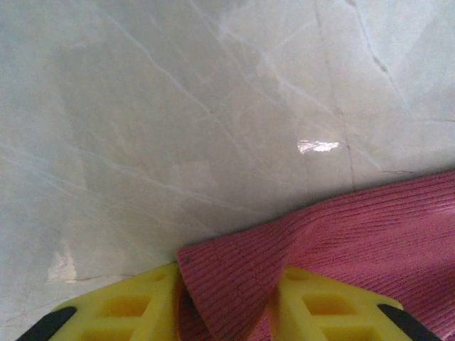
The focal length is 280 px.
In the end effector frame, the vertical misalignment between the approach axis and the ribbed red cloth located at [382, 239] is 1.3 cm up.
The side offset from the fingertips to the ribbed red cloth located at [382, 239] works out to 5.1 cm to the right.
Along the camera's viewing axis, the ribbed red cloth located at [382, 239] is 9.0 cm out.
